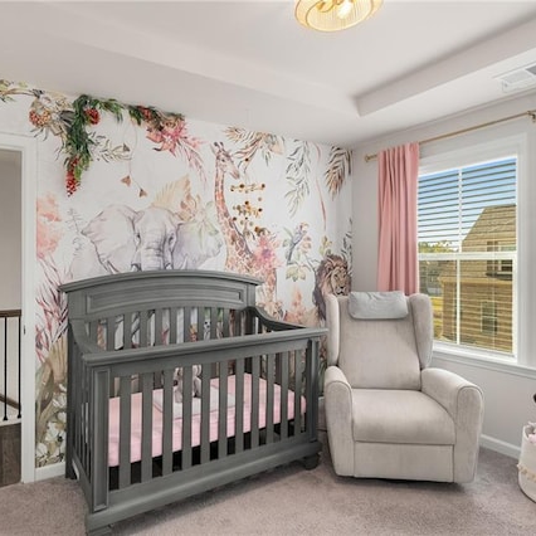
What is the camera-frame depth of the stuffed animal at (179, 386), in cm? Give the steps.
Edges: (180, 367), (180, 403)
Actual size across the line of sight ~ 22.6 cm
Size in pixels = 403 - 367 = 36 px
Focal length ~ 400 px
Depth = focal length * actual size / size in pixels = 400 * 22.6 / 36 = 251.1 cm
